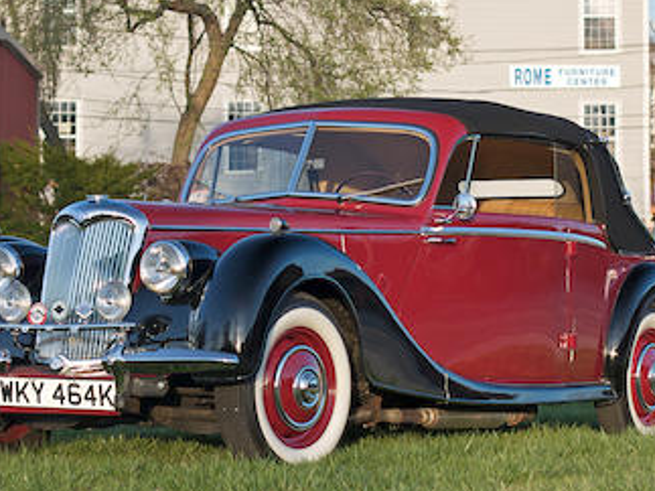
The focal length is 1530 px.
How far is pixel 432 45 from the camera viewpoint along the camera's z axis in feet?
108

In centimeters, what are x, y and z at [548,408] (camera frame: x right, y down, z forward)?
(154, 114, 1068)

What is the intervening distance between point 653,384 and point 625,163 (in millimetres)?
38306

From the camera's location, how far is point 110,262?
7079mm

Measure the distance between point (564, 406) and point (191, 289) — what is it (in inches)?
179

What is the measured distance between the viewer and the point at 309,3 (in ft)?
108

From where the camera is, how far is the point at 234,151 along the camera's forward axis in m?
8.70

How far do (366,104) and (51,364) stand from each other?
249 centimetres

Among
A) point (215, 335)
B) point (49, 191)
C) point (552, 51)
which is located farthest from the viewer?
point (552, 51)

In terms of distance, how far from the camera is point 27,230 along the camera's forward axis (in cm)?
2817

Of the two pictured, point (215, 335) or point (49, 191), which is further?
point (49, 191)

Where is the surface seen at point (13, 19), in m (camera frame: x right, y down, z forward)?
(-7.18, -5.17, 35.02)

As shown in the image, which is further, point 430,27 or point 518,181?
point 430,27

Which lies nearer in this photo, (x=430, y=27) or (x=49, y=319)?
(x=49, y=319)

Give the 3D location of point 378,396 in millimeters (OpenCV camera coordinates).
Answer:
(250, 744, 7570)

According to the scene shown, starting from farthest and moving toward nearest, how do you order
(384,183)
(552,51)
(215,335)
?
(552,51) → (384,183) → (215,335)

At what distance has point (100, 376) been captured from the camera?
682cm

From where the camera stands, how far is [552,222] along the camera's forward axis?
8536 millimetres

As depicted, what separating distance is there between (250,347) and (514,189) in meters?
2.59

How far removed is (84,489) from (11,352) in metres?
1.26

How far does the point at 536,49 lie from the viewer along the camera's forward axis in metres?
45.9

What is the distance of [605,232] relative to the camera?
896 centimetres

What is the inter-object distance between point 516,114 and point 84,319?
2.95 metres
